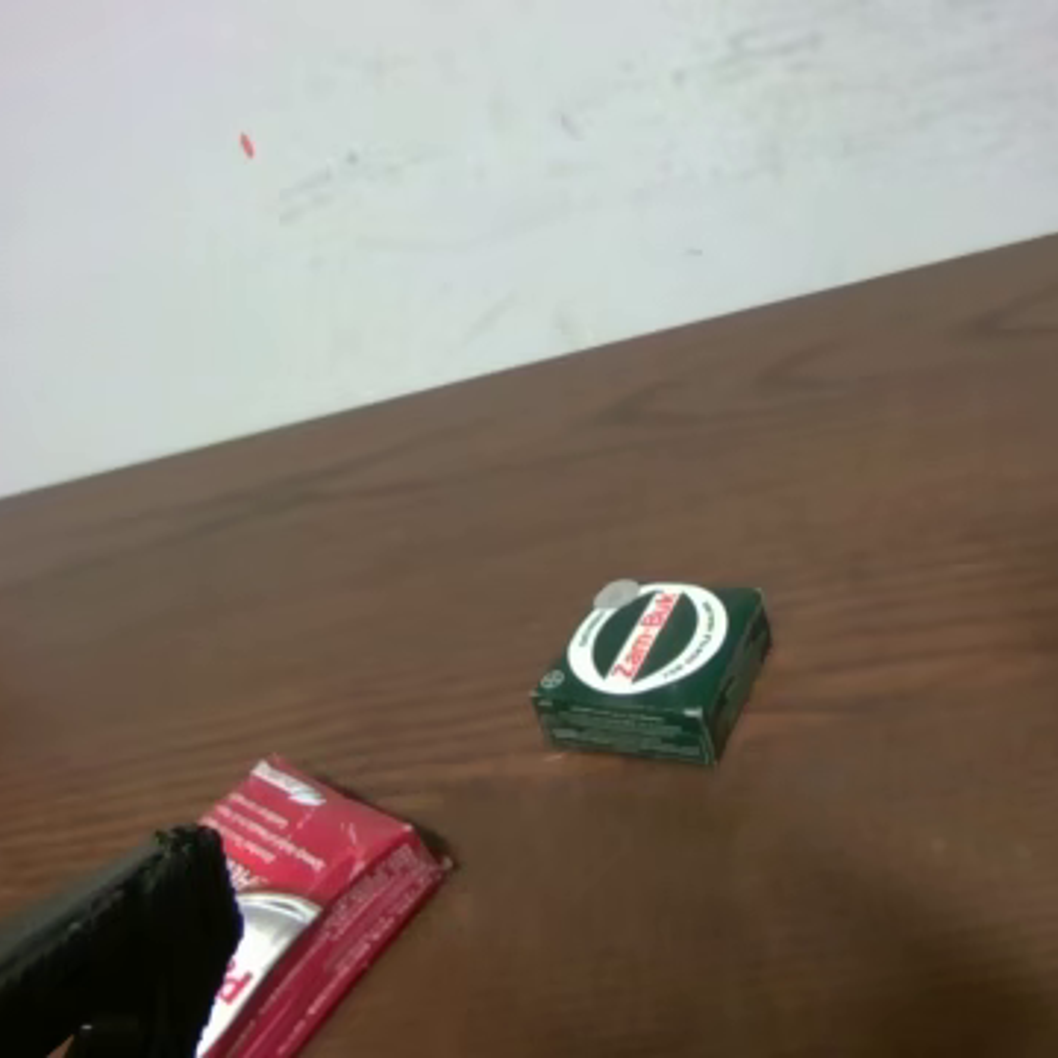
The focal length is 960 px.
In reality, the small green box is 7 centimetres wide.
